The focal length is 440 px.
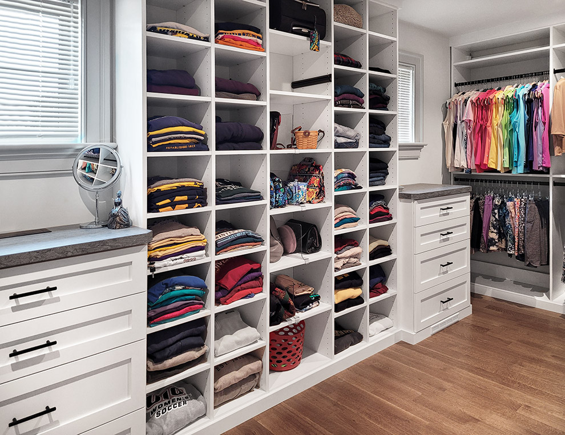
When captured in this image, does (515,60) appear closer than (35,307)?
No

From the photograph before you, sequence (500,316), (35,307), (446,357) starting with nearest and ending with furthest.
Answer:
(35,307), (446,357), (500,316)

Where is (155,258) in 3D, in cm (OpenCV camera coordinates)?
(-57, 19, 201)

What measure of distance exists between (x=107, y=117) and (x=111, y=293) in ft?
2.97

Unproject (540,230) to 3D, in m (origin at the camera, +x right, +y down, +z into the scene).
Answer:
(2.24, 0.11, 3.86)

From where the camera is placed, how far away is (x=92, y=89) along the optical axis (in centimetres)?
217

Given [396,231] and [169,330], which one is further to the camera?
[396,231]

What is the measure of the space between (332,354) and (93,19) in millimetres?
2318

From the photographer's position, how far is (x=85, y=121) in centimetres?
216

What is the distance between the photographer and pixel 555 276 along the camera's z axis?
391 centimetres

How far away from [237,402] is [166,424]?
1.42 ft

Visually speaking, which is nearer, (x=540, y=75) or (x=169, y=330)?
(x=169, y=330)

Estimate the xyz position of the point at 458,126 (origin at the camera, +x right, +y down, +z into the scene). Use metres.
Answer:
(1.68, -0.87, 4.24)

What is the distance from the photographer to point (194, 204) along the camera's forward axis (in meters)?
2.12

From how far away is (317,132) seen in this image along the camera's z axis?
2664 mm

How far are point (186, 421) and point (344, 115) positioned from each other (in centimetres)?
219

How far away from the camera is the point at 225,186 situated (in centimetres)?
235

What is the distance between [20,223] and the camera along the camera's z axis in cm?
197

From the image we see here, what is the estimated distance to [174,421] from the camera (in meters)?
2.07

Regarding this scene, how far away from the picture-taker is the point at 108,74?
2174 millimetres

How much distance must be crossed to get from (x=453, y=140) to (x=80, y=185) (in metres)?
3.53

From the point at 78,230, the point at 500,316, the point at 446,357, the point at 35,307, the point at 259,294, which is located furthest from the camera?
the point at 500,316

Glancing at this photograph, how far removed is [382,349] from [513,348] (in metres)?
0.93
